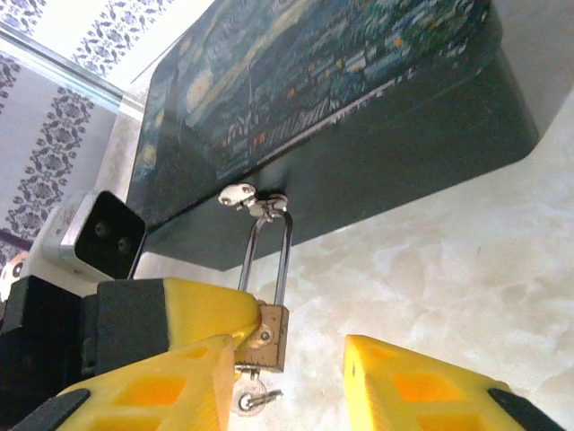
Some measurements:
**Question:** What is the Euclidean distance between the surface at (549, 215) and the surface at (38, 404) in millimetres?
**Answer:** About 216 mm.

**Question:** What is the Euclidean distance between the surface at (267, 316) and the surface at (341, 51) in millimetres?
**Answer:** About 112 mm.

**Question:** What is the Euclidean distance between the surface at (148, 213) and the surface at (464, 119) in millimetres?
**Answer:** About 186 mm.

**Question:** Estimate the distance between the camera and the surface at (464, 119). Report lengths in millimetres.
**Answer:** About 135 mm.

